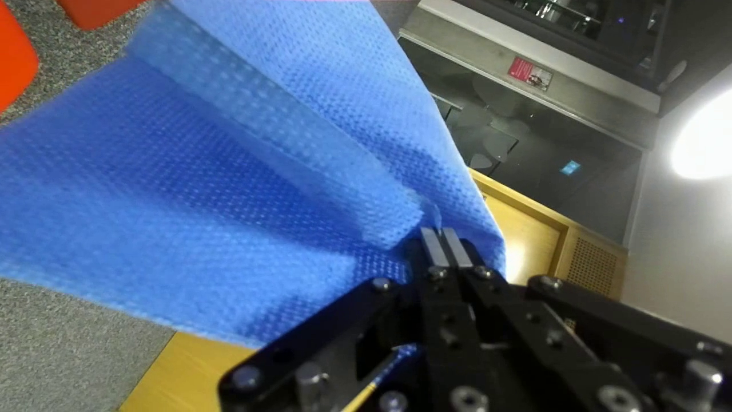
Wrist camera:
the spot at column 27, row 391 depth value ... 63.5 inches
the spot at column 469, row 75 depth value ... 165.8 inches
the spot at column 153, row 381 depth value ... 100.4 inches
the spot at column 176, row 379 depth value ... 101.0 inches
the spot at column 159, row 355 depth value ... 102.7 inches
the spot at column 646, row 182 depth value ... 143.7 inches
